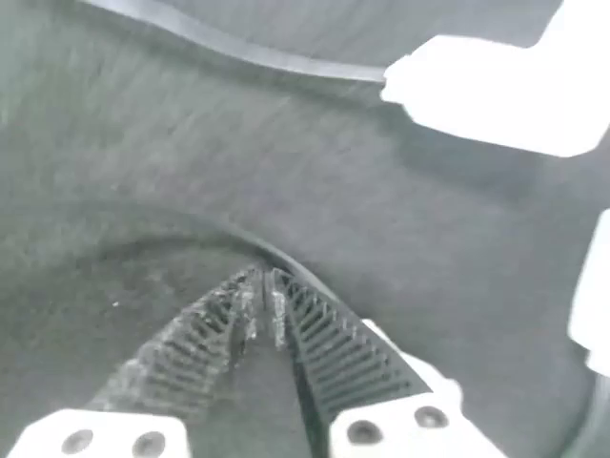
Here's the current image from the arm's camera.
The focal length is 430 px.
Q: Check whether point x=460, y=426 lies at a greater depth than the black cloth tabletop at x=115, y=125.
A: Nope.
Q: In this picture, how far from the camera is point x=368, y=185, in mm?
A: 146 millimeters.
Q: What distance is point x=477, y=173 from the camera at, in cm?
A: 14.7 centimeters.
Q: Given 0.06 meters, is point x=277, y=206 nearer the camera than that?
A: Nope.
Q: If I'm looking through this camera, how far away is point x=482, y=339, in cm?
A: 15.8 centimeters.
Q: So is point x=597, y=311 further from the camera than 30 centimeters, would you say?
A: Nope.
